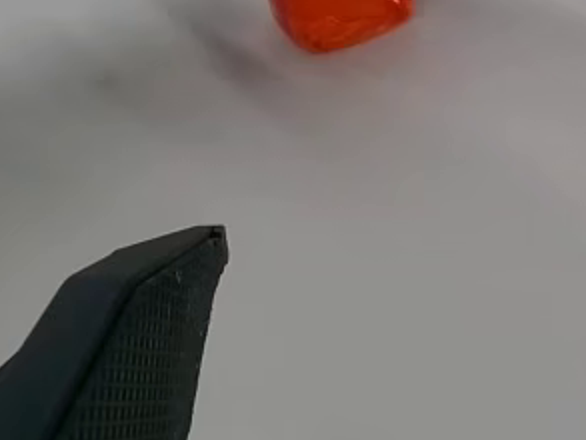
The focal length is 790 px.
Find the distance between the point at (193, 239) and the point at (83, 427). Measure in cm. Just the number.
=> 3.3
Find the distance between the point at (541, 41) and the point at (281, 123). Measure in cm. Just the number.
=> 11.0
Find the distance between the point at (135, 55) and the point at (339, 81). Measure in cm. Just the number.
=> 9.0
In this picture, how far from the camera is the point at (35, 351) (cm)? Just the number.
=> 7.2
